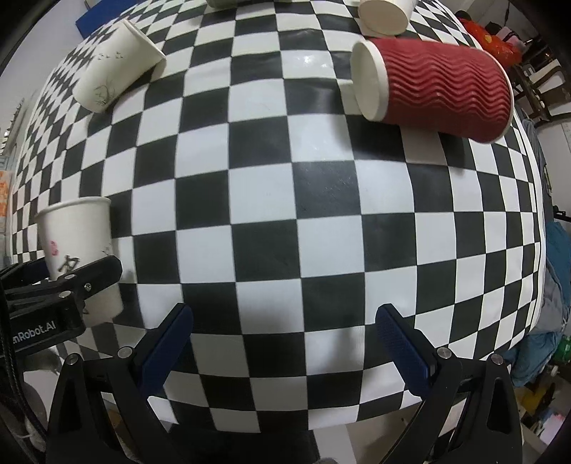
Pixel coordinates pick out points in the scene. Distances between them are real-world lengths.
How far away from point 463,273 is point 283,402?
7.00 inches

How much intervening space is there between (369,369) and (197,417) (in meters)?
0.16

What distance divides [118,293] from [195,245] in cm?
8.4

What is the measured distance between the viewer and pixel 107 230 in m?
0.12

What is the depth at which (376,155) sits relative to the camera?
13.4 cm

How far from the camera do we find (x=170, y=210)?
0.14 m

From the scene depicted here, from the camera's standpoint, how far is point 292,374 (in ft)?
0.45

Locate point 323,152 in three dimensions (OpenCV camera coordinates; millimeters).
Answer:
(26, -58, 135)

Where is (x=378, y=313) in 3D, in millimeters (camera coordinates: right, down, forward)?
(51, 39, 106)

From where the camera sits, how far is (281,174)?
13.5cm

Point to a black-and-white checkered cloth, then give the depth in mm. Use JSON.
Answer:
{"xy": [285, 178], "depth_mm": 135}

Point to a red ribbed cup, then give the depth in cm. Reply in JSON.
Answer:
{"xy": [435, 89], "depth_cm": 7.9}

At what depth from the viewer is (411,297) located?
136mm

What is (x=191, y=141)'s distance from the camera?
0.14m

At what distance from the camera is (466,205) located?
0.13 meters

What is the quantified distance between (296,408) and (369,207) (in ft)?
0.53
